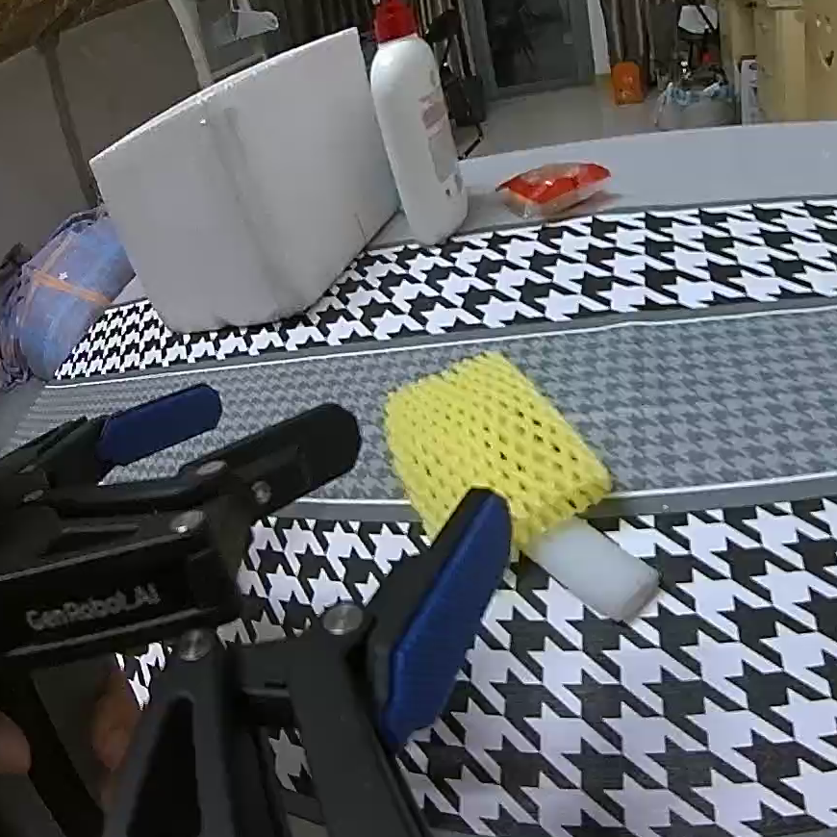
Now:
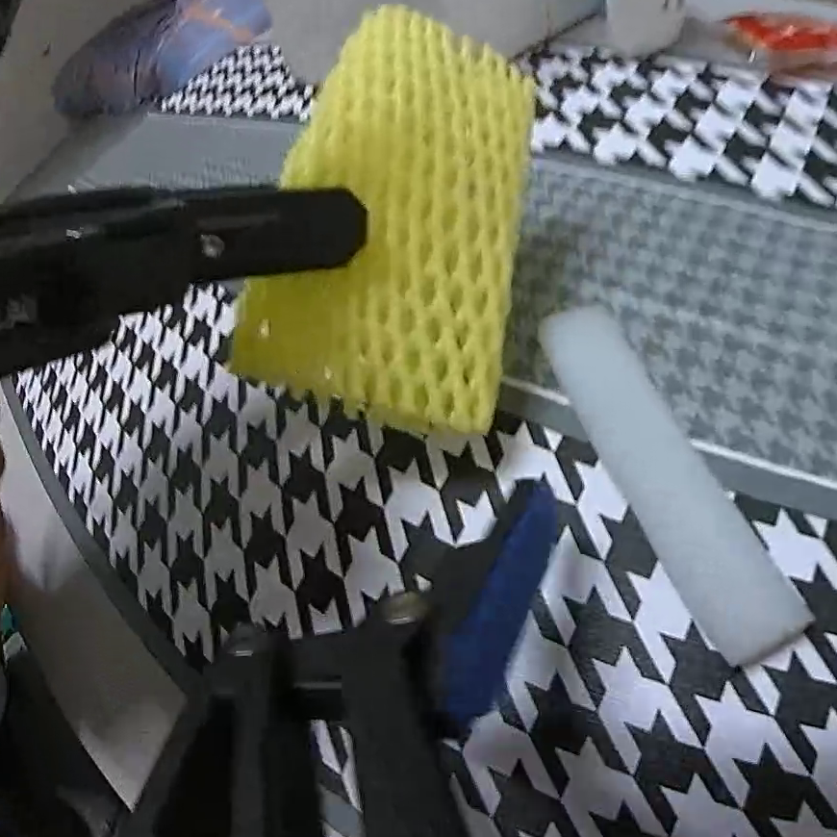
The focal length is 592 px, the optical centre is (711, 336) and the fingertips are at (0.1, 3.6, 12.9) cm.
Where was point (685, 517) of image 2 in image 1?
[556, 540]
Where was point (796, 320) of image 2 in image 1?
[598, 399]
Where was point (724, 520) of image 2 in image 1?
[586, 537]
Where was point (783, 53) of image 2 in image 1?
[547, 204]
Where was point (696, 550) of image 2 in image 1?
[572, 561]
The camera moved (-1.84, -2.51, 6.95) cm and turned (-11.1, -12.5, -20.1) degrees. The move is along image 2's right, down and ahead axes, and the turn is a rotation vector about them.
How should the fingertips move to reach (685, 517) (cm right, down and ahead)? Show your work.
In image 1: (556, 540)
Lens distortion: large, but it mostly cancels out here
With the camera's turn undone = (556, 540) rotated by (11.1, 12.5, 20.1) degrees = (653, 376)
Parallax in y = 376 - 517 = -141 px
Pixels from centre = 376 - 336 = 40 px
Depth = (focal length * move down - pixels from centre * move ahead) / parallax = (592 * (-2.51) - 40 * 6.95) / (-141) = (-1485.92 - 278) / (-141) = -1763.92 / (-141) = 12.5 cm
Right of the camera ≈ -0.6 cm
Down from the camera ≈ 4.0 cm
Offset = (right, down, depth) - fingertips = (-0.6, 4.0, 12.5) - (0.1, 3.6, 12.9) = (-0.7, 0.4, -0.4) cm
Would closing now pinch that exact spot? yes
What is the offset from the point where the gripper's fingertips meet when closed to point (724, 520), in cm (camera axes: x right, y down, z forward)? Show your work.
In image 1: (586, 537)
Lens distortion: small
With the camera's turn undone = (586, 537) rotated by (11.1, 12.5, 20.1) degrees = (679, 384)
Parallax in y = 384 - 520 = -136 px
Pixels from centre = 384 - 336 = 48 px
Depth = (focal length * move down - pixels from centre * move ahead) / parallax = (592 * (-2.51) - 48 * 6.95) / (-136) = (-1485.92 - 333.6) / (-136) = -1819.52 / (-136) = 13.4 cm
Right of the camera = (x - centre x) * depth / focal length = (724 - 711) * 13.4 / 592 = 0.3 cm
Down from the camera = (y - centre y) * depth / focal length = (520 - 336) * 13.4 / 592 = 4.2 cm
Offset = (right, down, depth) - fingertips = (0.3, 4.2, 13.4) - (0.1, 3.6, 12.9) = (0.2, 0.6, 0.5) cm
Would closing now pinch that exact spot? yes
